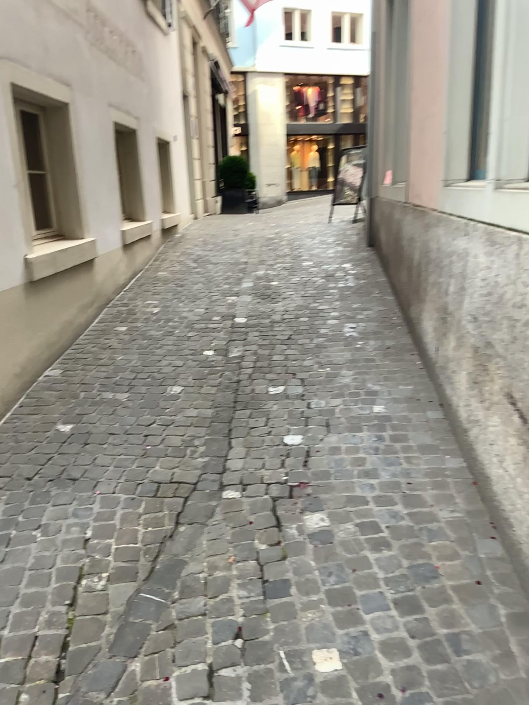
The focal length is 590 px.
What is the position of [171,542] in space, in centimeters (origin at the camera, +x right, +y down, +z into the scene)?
(-37, 80, 236)

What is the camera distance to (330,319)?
488 centimetres

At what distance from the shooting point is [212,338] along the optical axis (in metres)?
4.59

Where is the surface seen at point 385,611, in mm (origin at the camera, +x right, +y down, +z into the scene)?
(397, 866, 1903)

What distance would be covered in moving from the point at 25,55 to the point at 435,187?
9.67 feet

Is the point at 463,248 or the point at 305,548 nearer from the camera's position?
the point at 305,548

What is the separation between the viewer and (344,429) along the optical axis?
3.10 m

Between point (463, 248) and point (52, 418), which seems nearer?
point (463, 248)

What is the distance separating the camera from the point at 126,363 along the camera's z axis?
415 cm

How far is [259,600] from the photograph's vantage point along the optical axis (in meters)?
2.01

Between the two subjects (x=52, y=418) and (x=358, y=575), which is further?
(x=52, y=418)

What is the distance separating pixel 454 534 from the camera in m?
2.24

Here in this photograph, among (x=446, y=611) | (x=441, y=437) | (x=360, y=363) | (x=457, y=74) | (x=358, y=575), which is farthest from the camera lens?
(x=360, y=363)

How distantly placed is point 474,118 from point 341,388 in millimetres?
1697

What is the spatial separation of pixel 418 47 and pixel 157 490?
3.25 meters

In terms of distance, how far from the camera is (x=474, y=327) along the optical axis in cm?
246

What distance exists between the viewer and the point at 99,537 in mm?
2373

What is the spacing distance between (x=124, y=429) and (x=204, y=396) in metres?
0.57

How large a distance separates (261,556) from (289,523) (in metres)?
0.22

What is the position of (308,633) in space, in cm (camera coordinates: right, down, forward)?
(14, 91, 185)

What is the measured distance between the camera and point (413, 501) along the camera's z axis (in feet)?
8.07

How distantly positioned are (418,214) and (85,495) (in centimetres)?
273

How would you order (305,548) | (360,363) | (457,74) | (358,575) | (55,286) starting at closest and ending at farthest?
1. (358,575)
2. (305,548)
3. (457,74)
4. (360,363)
5. (55,286)
